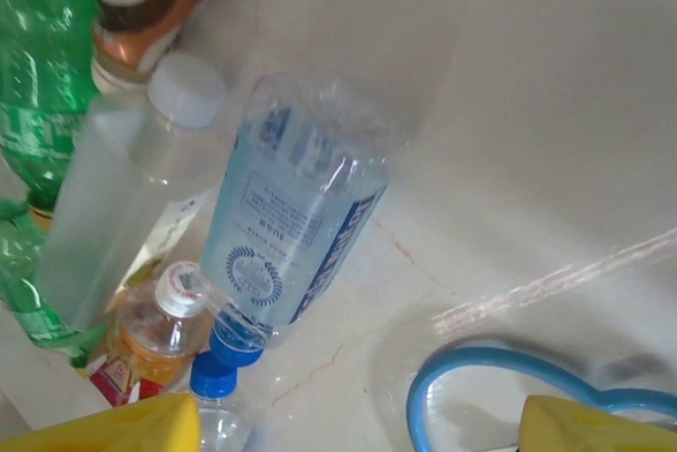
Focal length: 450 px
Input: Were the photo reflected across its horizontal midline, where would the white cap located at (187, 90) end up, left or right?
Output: left
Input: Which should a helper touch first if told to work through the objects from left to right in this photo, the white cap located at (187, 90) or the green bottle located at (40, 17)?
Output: the green bottle
